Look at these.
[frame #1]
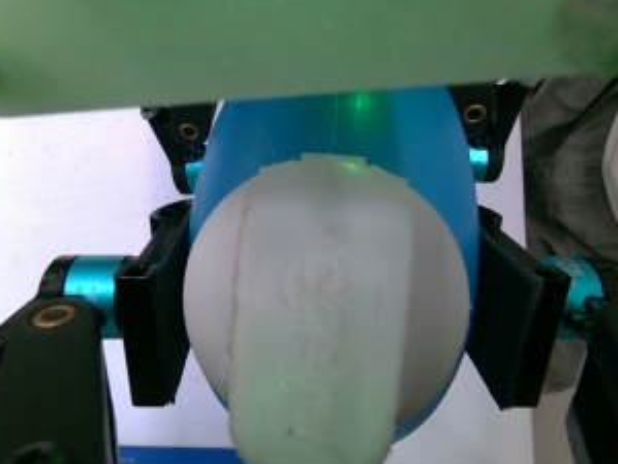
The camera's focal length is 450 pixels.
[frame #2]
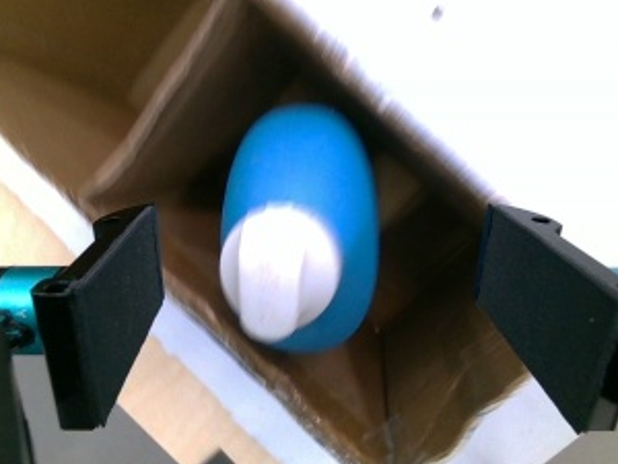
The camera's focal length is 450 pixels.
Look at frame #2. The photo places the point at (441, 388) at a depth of 18.5cm.
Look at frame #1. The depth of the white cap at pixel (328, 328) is 5.8cm.
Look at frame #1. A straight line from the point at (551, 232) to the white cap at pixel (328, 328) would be 44.4cm long.
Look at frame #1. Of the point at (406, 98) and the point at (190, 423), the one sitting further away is the point at (190, 423).
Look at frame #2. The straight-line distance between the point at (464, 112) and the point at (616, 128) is 8.9cm.
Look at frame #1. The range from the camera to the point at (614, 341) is 6.8cm.
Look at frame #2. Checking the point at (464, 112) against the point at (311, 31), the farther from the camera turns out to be the point at (464, 112).
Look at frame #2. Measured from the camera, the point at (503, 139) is 28.9cm away.
